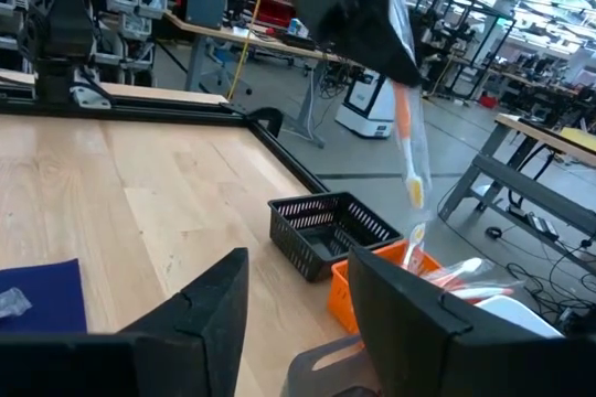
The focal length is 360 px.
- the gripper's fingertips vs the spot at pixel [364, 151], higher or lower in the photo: Lower
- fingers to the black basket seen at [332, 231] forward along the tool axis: 38.3 centimetres
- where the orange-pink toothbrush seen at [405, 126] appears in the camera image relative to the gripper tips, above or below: Above
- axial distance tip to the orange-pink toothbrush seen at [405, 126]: 21.4 centimetres
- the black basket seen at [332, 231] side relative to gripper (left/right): Right
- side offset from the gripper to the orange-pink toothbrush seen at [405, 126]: Right 11.3 centimetres
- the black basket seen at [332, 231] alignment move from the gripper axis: Right 9.3 centimetres, down 17.3 centimetres
